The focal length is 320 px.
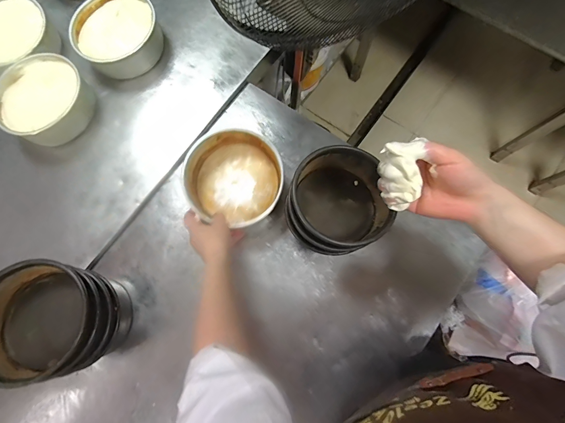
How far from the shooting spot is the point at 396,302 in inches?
23.86

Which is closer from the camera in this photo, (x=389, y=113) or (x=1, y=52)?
(x=1, y=52)

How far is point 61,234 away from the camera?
644 mm

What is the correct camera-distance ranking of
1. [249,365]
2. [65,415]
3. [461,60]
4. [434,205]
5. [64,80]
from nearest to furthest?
[249,365] < [434,205] < [65,415] < [64,80] < [461,60]

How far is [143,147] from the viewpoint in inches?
26.55

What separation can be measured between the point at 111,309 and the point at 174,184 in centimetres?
27.2

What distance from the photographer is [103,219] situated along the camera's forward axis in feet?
2.11

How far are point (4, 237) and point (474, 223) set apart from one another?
874mm

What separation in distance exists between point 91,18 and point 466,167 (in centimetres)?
77.7

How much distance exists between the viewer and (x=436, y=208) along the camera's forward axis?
0.40 metres

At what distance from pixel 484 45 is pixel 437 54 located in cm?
19.3

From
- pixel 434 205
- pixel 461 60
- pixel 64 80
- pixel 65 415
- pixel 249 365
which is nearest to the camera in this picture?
pixel 249 365

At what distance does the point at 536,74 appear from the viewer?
4.979 feet

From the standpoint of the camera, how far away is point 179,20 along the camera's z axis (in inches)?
29.51

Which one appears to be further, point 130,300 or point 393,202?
point 130,300

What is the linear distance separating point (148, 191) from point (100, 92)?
264mm

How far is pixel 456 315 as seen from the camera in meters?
0.71

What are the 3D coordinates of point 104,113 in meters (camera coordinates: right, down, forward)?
(-0.399, -0.221, 0.691)

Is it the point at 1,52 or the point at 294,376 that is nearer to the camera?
the point at 294,376

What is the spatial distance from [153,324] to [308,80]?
1034 millimetres

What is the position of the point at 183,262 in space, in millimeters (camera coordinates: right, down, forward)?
(-196, 101, 620)

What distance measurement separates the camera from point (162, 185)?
2.220 ft

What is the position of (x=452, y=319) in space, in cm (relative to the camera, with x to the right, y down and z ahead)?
(36.3, 23.3, 70.8)
